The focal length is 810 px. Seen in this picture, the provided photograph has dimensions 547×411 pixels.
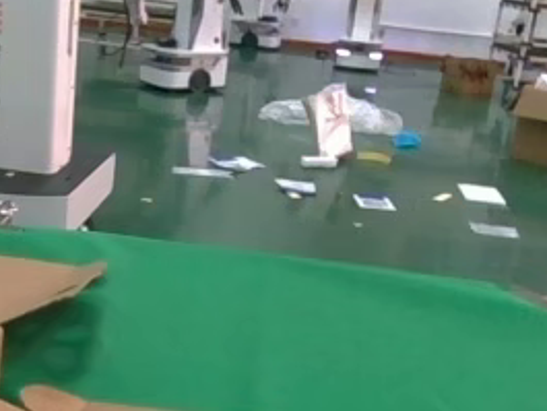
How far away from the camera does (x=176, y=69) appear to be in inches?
213.88

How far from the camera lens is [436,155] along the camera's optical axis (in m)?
4.772

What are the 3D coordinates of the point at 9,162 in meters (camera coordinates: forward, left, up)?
(2.569, 0.863, 0.143)

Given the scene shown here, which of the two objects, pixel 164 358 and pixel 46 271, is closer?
pixel 164 358

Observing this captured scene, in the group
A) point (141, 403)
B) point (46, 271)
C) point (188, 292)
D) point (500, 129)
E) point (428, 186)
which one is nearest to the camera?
point (141, 403)

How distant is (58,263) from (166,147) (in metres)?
3.569

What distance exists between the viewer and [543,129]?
4929mm

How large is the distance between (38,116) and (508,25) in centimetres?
544.1

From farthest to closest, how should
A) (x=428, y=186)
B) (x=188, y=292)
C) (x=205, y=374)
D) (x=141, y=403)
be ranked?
(x=428, y=186) > (x=188, y=292) > (x=205, y=374) > (x=141, y=403)

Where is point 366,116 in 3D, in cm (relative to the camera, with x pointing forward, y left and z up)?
(504.8, -54.9, 53.5)

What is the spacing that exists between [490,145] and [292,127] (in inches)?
49.18

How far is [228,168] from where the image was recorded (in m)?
4.000

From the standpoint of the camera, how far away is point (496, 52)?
7004 mm

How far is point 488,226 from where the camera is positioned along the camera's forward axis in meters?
3.683

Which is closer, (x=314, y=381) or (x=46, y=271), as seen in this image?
(x=314, y=381)

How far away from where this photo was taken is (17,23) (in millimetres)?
2438

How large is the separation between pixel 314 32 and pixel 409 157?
287.0cm

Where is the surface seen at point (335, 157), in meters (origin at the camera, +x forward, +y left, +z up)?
(4.398, -0.318, 0.250)

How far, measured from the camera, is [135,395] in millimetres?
518

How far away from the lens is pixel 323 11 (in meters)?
7.138

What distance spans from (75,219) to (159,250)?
1.850 metres

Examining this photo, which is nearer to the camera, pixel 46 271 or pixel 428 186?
pixel 46 271

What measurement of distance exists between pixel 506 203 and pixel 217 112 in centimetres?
191.2
